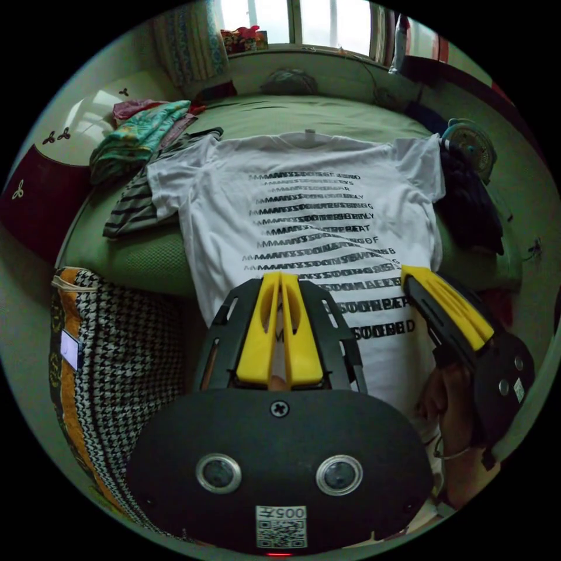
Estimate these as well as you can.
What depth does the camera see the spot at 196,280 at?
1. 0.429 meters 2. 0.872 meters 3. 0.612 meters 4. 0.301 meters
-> 4.
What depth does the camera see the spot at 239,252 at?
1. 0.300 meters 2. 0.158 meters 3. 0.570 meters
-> 1.
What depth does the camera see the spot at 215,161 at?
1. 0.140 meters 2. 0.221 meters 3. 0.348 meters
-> 3.
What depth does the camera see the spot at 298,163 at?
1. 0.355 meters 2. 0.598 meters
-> 1.
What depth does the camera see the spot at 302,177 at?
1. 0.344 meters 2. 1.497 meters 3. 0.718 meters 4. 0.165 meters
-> 1.
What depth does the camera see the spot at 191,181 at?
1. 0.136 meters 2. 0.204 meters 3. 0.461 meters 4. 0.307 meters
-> 4.
